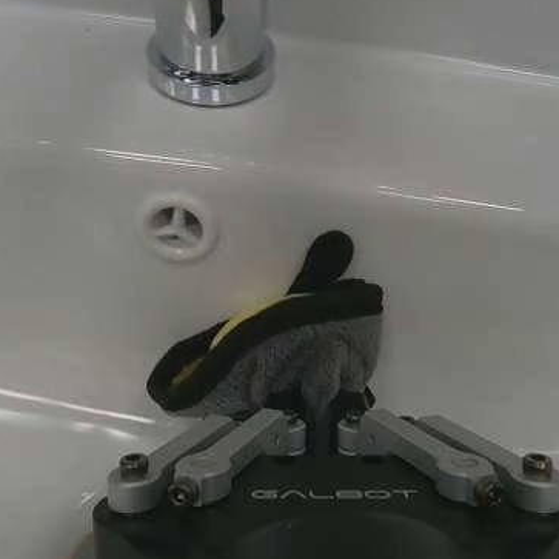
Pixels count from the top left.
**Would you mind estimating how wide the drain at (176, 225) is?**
2.9 cm

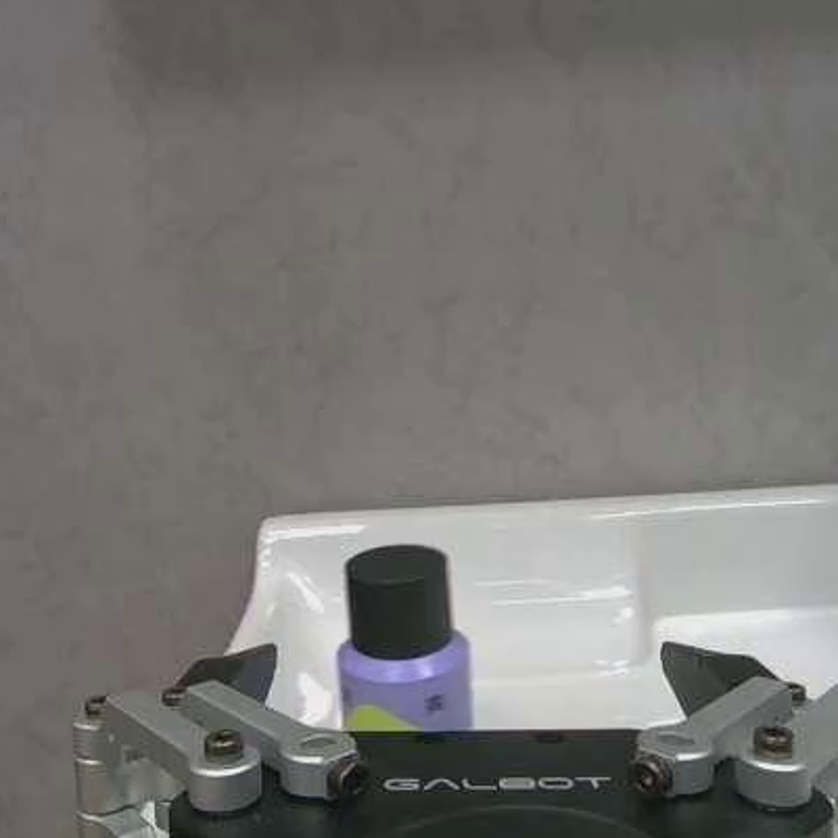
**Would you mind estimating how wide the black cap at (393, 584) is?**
3.1 cm

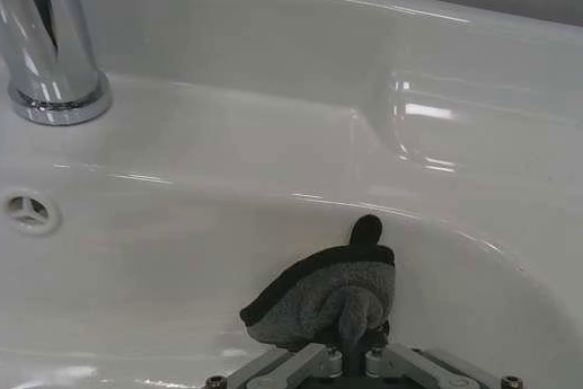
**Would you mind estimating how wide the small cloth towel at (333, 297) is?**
4.5 cm

